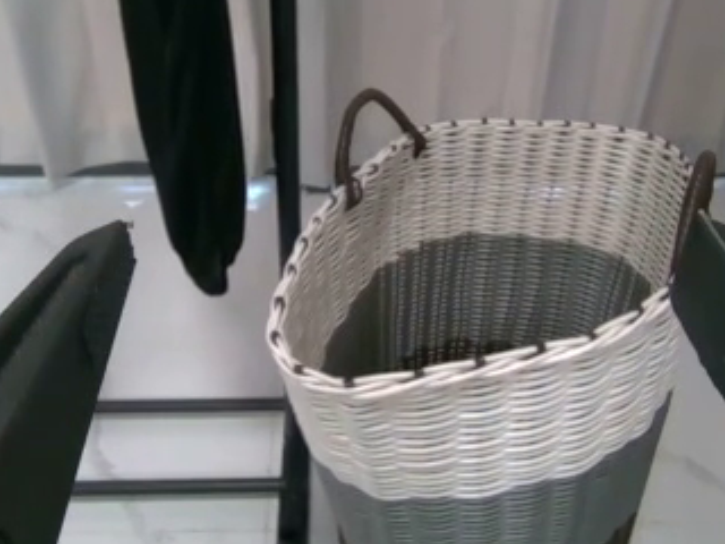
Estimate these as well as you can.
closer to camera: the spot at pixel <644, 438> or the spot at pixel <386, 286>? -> The spot at pixel <644, 438>
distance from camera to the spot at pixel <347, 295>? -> Around 72.9 centimetres
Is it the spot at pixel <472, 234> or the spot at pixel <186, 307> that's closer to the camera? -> The spot at pixel <472, 234>
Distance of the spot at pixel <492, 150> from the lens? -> Around 82.8 centimetres
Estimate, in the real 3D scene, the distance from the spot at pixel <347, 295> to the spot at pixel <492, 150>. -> Around 24.8 centimetres
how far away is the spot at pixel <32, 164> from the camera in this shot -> Around 155.2 centimetres
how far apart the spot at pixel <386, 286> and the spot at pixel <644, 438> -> Around 31.5 centimetres
